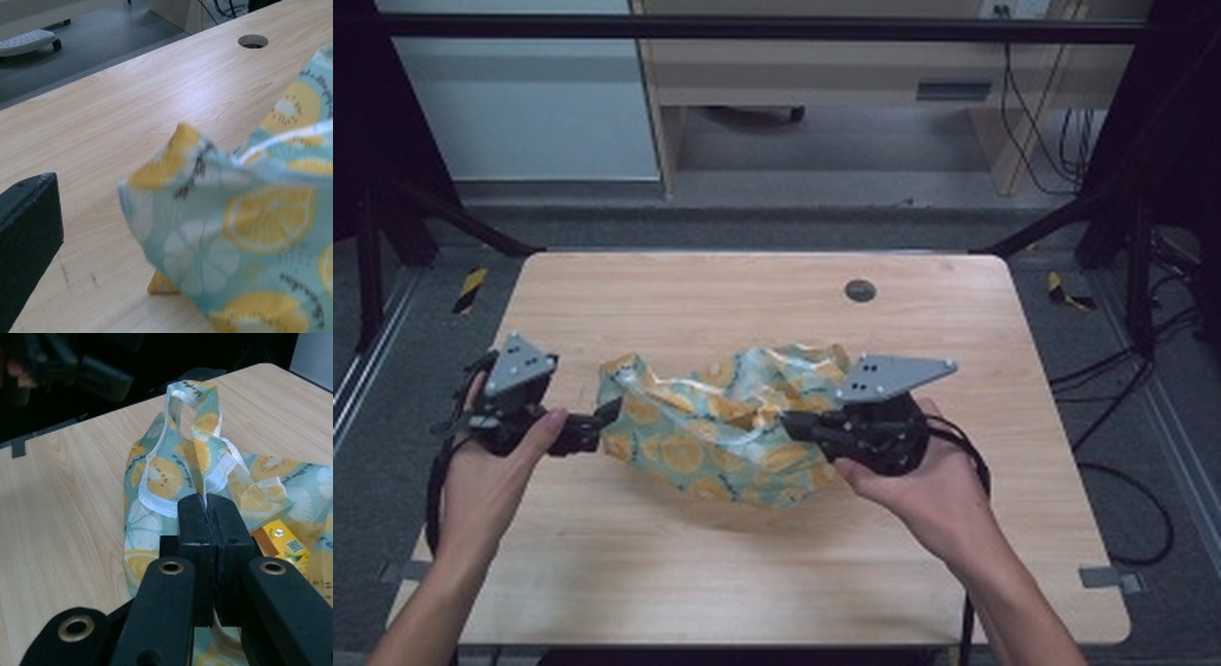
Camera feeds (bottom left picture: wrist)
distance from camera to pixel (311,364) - 148.3 cm
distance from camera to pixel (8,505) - 40.6 cm
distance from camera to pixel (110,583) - 31.6 cm
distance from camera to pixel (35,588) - 31.9 cm
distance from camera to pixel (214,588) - 8.1 cm
